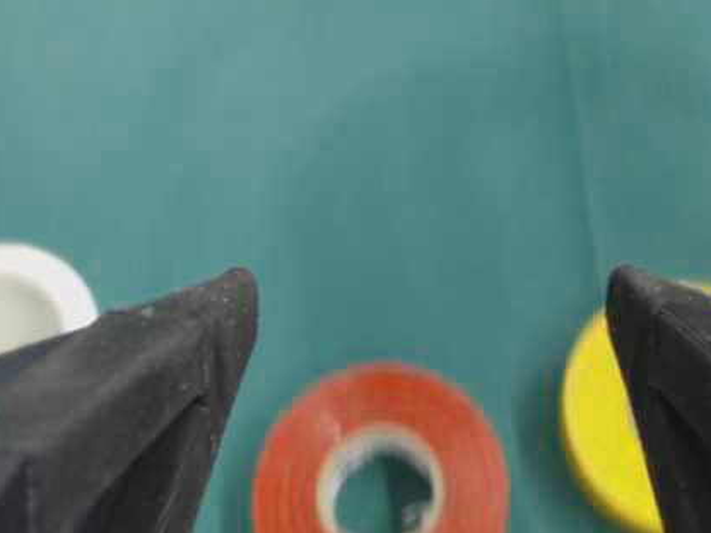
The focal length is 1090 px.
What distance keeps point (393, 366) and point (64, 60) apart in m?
0.179

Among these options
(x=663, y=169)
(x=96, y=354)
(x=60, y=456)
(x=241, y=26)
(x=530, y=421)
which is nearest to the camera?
(x=60, y=456)

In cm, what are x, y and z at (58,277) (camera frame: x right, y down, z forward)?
(-8.7, 0.3, 32.5)

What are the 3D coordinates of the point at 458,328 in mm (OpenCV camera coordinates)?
(34, 20, 352)

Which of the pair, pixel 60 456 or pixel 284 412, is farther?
pixel 284 412

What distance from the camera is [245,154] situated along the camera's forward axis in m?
0.385

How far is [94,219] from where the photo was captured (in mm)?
380

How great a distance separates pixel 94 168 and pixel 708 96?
21.9 centimetres

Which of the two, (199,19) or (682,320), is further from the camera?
(199,19)

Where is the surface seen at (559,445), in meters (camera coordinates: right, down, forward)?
(0.063, 0.055, 0.334)

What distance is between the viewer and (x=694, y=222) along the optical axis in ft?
1.179

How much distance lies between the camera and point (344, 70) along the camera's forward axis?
15.57 inches

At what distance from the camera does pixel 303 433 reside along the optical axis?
0.324 m

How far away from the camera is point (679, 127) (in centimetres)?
37.4

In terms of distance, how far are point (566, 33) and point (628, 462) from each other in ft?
0.540

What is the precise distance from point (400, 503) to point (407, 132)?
0.130 meters

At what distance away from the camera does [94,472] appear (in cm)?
10.3

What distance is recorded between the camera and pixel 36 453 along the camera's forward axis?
0.093 metres

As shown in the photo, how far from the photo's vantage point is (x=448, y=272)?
0.360 meters

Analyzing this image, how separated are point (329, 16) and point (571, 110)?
98mm

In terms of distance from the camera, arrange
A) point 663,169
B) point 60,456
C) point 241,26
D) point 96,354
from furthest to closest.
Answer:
point 241,26
point 663,169
point 96,354
point 60,456

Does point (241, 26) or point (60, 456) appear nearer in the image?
point (60, 456)
